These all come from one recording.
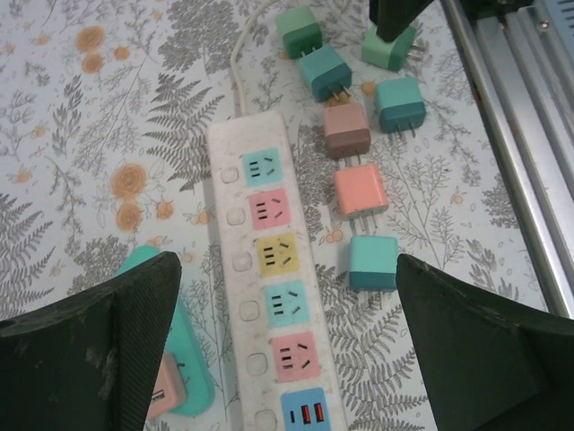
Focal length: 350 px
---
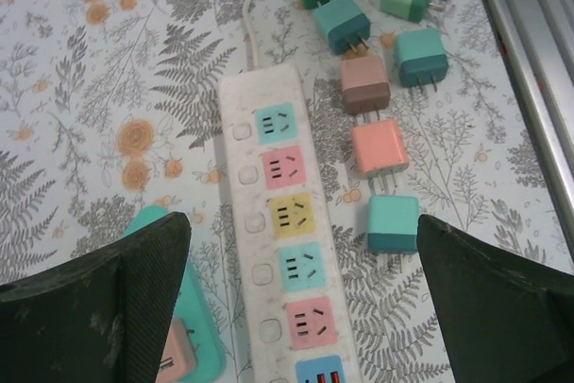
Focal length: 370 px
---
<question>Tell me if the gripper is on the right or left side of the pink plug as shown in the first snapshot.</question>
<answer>right</answer>
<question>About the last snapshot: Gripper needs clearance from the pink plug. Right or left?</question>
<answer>right</answer>
